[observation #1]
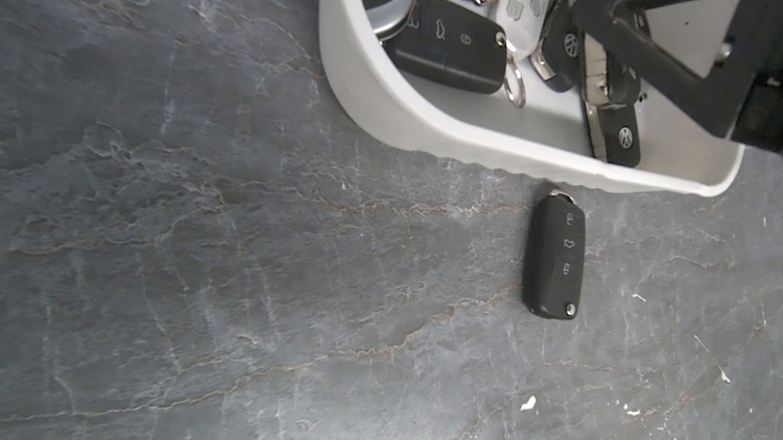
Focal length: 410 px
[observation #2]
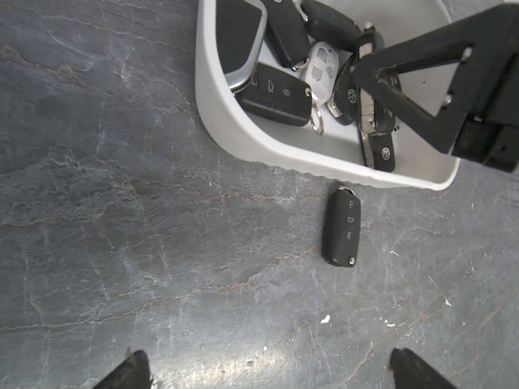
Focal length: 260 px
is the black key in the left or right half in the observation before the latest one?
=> right
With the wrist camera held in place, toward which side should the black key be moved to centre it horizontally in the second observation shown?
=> left
